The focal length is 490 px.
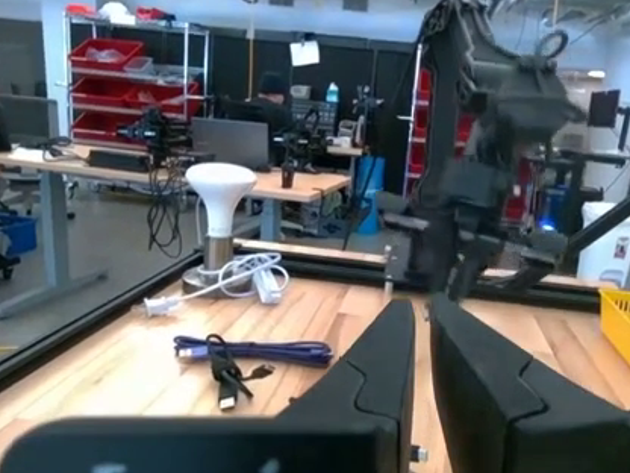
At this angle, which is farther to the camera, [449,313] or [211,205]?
[211,205]

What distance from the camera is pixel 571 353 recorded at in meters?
0.57

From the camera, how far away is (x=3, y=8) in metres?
4.79

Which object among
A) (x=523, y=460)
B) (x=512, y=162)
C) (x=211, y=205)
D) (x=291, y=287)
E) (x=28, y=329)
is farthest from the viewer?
(x=28, y=329)

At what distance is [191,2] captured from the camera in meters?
4.93

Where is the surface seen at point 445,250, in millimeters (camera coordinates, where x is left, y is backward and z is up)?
(-126, -459, -14)

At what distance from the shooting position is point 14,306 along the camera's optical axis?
2.61 meters

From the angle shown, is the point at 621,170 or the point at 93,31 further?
the point at 93,31

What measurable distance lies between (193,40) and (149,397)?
5.00m

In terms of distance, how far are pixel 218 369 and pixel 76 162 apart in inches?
80.22

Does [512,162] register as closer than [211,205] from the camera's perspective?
Yes

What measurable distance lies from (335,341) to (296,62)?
4.51 m

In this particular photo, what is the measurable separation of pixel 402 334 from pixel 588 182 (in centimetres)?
383.6

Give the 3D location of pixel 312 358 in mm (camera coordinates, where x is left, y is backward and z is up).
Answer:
(1, -524, -129)

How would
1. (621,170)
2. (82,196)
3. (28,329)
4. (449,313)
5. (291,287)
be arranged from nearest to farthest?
(449,313)
(291,287)
(28,329)
(621,170)
(82,196)

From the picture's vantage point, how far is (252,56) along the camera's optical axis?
4.84m

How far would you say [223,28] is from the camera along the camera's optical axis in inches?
192.27

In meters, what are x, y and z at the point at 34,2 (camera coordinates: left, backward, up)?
(2.563, -4.871, 2.160)

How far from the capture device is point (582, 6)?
164.67 inches

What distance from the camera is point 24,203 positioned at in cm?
363.5

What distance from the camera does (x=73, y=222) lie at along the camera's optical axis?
4.22 metres

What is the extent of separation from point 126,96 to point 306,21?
1838 mm

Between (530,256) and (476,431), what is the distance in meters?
0.41
